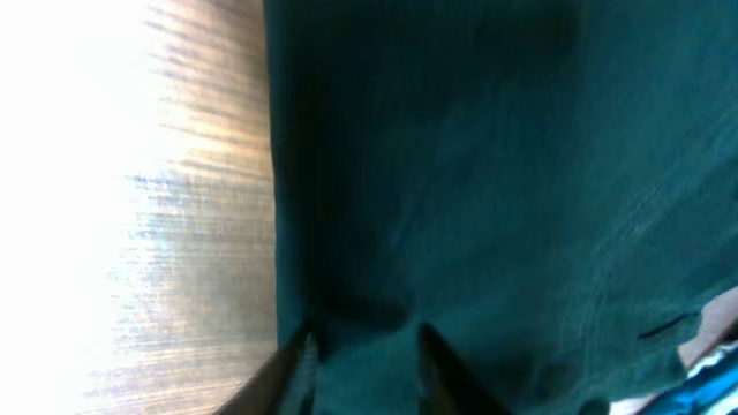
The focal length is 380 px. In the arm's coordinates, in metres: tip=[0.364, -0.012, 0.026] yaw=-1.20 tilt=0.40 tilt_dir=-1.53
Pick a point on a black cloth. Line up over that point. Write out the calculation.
Black cloth: pixel (505, 138)
Going straight down, the gripper lands at: (327, 254)
Offset right in the image ≈ 0.066 m
Offset up in the image ≈ 0.031 m
Image right, in the arm's axes = (cos(yaw), sin(yaw)) = (cos(-1.20), sin(-1.20)) = (0.362, -0.932)
Image up, in the arm's axes = (-sin(yaw), cos(yaw)) = (0.932, 0.362)
Move = offset right × image right + offset up × image up = 0.066 × (0.362, -0.932) + 0.031 × (0.932, 0.362) = (0.053, -0.050) m
Target = tip + move = (0.364, -0.012) + (0.053, -0.050) = (0.417, -0.062) m
Distance to move = √(0.053² + (-0.050)²) = 0.073 m
Lined up before the move (within 0.02 m)? 0.073 ≥ 0.02, so no
